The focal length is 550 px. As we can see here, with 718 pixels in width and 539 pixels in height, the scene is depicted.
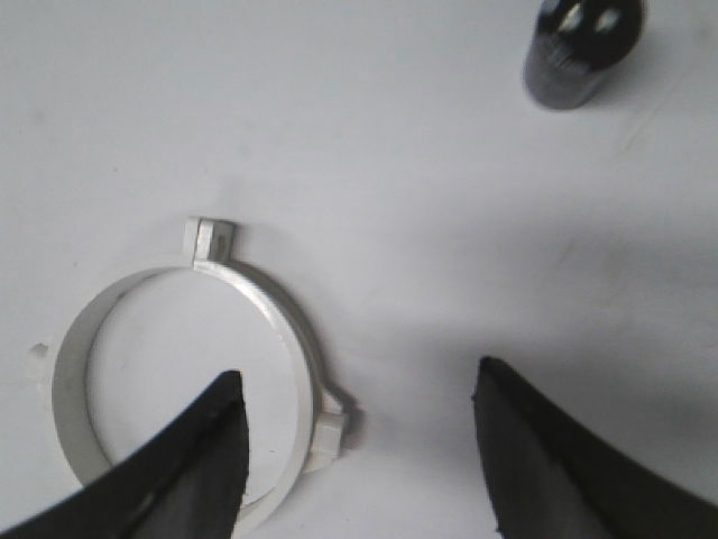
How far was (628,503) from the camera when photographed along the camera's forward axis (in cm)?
6.5

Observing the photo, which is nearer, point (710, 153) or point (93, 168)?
point (710, 153)

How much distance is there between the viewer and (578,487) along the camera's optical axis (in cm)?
6.9

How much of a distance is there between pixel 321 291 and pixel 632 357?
0.123m

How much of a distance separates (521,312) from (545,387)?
31mm

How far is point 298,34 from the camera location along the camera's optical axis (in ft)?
0.760

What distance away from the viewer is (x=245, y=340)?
24.0cm

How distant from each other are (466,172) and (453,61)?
0.044 m

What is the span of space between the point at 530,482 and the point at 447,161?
0.510 feet

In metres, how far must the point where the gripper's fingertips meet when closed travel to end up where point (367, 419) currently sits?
0.119

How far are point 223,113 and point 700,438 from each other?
8.99 inches

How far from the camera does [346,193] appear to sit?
23.0cm

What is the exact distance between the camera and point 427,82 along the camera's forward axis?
222mm

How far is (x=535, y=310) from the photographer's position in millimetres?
217

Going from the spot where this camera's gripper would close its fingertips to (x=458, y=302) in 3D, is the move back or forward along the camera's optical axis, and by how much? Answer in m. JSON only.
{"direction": "forward", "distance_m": 0.105}

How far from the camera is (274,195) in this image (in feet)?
0.773

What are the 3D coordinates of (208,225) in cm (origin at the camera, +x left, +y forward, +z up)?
(5.9, 22.0, 1.2)

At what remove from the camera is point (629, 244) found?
210mm

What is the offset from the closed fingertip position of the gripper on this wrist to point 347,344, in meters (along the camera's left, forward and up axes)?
(0.006, 0.114, -0.005)

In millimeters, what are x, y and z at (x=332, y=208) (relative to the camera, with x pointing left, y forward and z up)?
(10, 231, 20)

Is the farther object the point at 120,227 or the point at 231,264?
the point at 120,227

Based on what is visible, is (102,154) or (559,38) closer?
(559,38)

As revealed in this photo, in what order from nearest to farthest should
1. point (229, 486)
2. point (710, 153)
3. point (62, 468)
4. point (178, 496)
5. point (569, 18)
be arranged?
point (178, 496) → point (229, 486) → point (569, 18) → point (710, 153) → point (62, 468)

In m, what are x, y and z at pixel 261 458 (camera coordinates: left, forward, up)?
(0.040, 0.240, -0.087)

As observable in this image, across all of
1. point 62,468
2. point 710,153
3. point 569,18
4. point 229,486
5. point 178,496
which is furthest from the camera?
point 62,468

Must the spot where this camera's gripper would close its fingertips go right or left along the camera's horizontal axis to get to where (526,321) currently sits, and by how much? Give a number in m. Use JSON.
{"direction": "right", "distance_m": 0.064}

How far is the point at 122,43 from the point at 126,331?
0.421ft
